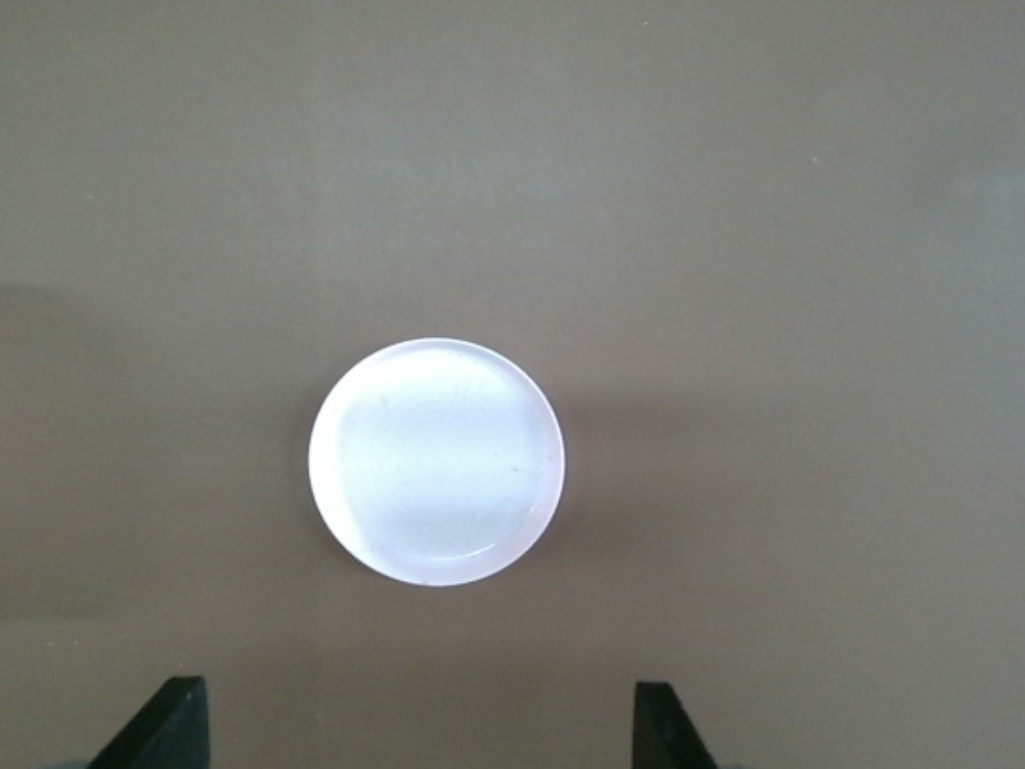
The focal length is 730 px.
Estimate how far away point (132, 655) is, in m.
0.576
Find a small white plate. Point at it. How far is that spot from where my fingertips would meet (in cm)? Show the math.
Where the fingertips would meet: pixel (428, 699), depth ≈ 16.4 cm
Small white plate: pixel (437, 441), depth ≈ 54.0 cm
Forward = object depth − fingertip depth = 54.0 − 16.4 = 37.6 cm
Right of the fingertips ≈ -1.8 cm
Down from the fingertips ≈ -5.5 cm
Straight-line distance = √(forward² + right² + down²) = √(37.6² + (-1.8)² + (-5.5)²) = 38.0 cm
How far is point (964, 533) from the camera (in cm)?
55.9
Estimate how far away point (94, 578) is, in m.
0.563
